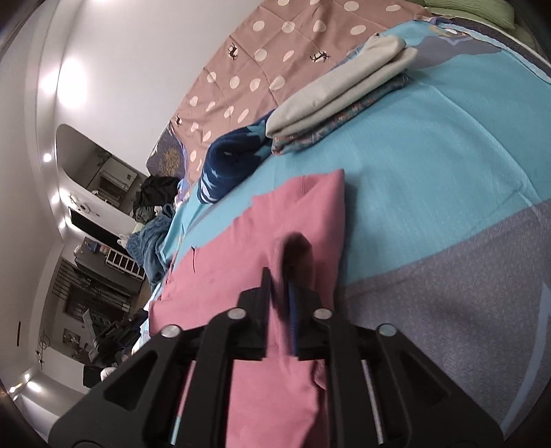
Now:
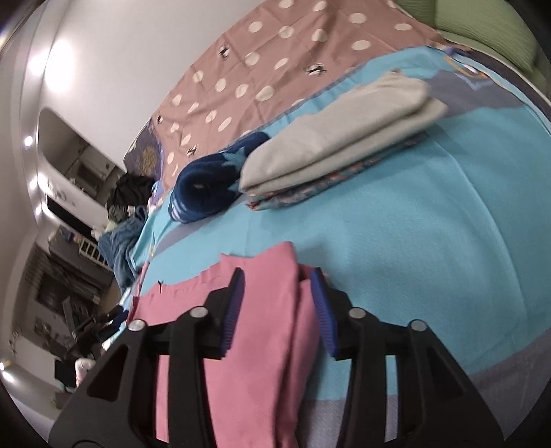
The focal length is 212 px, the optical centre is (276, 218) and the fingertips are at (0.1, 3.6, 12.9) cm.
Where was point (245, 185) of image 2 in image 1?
[270, 130]
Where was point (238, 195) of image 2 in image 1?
[263, 159]
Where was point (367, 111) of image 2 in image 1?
[358, 65]
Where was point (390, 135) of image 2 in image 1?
[378, 77]
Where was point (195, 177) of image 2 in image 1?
[224, 145]
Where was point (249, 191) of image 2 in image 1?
[273, 136]
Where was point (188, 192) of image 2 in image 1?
[219, 159]
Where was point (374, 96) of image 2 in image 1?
[363, 55]
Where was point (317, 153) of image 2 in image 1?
[324, 99]
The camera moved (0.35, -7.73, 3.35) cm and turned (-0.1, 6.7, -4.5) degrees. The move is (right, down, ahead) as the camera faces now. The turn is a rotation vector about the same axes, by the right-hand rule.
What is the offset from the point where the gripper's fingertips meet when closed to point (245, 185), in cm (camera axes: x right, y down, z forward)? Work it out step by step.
Match in image 1: (270, 130)
Lens distortion: too large to triangulate
Estimated depth ~ 21.5 cm
Right of the camera = (x - centre x) * depth / focal length = (245 - 276) * 21.5 / 212 = -3.1 cm
Down from the camera = (y - centre y) * depth / focal length = (185 - 218) * 21.5 / 212 = -3.3 cm
From the fingertips = (right, down, depth) - fingertips = (-3.1, -3.3, 21.5) - (0.1, 3.6, 12.9) = (-3.2, -6.9, 8.6) cm
Between the fingers? no
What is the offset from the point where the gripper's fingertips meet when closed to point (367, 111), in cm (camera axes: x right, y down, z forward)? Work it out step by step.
Match in image 1: (358, 65)
Lens distortion: too large to triangulate
Estimated depth ~ 17.1 cm
Right of the camera ~ 8.8 cm
Down from the camera ~ -10.2 cm
From the fingertips = (right, down, depth) - fingertips = (8.8, -10.2, 17.1) - (0.1, 3.6, 12.9) = (8.7, -13.8, 4.2) cm
Between the fingers? no
